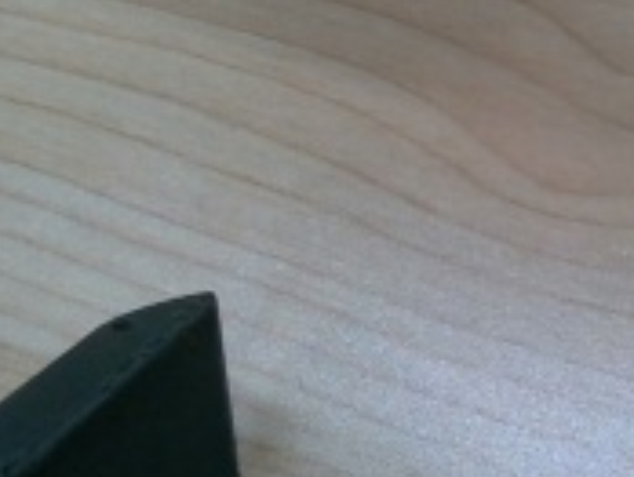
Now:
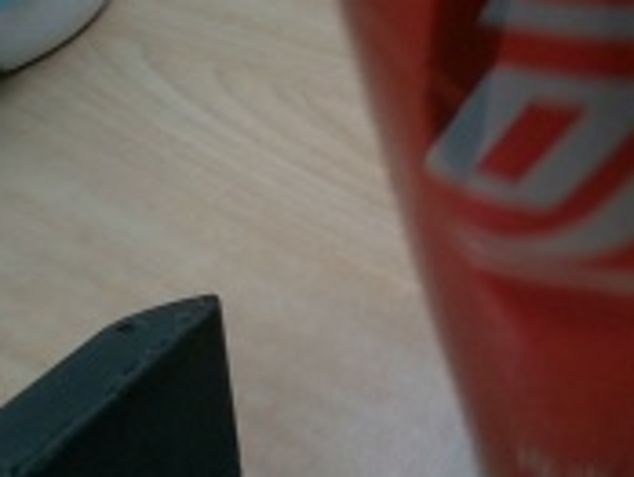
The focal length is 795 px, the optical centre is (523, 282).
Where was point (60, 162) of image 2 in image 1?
out of view
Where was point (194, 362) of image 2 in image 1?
on the gripper
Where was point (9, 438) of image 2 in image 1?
on the gripper
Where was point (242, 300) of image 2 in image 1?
out of view
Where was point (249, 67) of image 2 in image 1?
out of view
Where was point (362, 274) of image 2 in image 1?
out of view
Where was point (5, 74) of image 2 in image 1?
out of view
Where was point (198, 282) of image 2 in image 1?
out of view
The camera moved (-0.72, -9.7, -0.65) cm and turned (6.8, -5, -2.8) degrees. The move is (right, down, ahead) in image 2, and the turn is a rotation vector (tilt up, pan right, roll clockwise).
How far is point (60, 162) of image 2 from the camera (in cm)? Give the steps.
Same point in image 1: out of view, so can't triangulate
Depth by eye ≈ 22.2 cm
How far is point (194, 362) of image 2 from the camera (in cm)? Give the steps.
Same point in image 1: it moves with the camera, so can't triangulate
Depth by eye ≈ 8.1 cm
